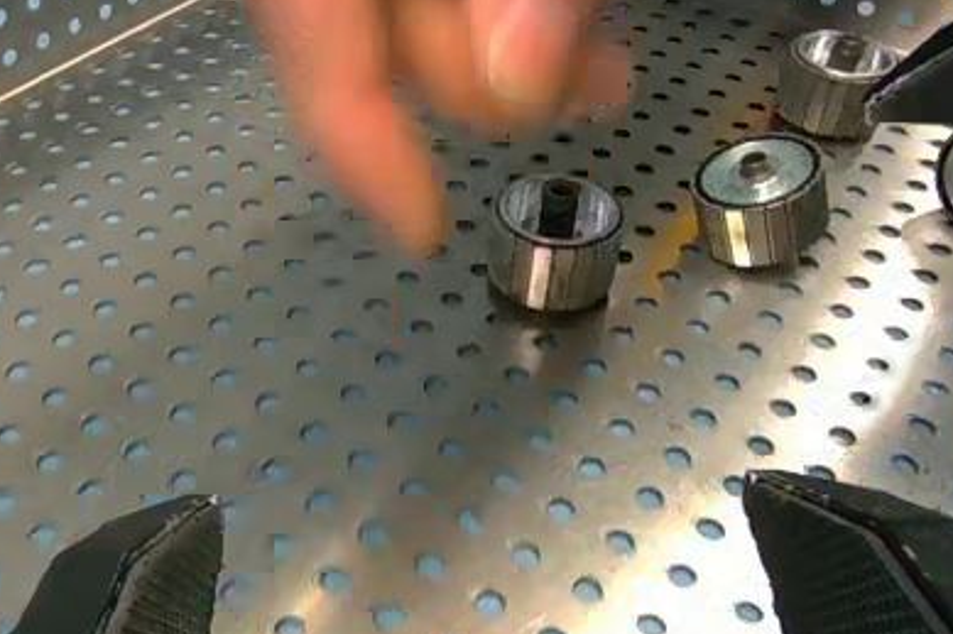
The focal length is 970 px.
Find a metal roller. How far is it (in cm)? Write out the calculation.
Location: (760, 192)
Edge pixels: (698, 213), (826, 191)
Span in pixels = √((826 − 698)² + (213 − 191)²) = 130 px
Real span ≈ 3.6 cm
Distance from the camera = focal length × real span / span in pixels = 970 × 3.6 / 130 = 26.9 cm
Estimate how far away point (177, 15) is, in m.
0.376
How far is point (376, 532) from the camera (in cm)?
22.2
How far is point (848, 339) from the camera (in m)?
0.261
